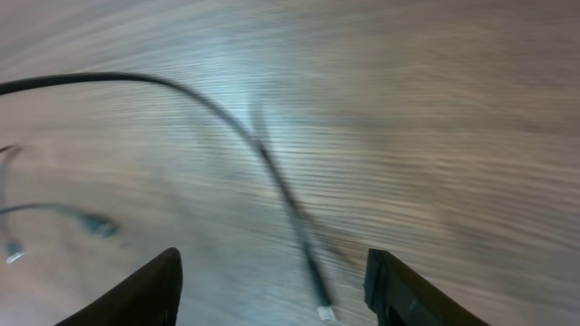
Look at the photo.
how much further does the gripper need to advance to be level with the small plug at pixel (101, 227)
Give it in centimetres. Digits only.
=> 17.0
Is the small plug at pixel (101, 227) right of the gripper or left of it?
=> left
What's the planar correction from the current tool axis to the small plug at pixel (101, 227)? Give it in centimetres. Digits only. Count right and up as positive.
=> (-16.9, -12.2)
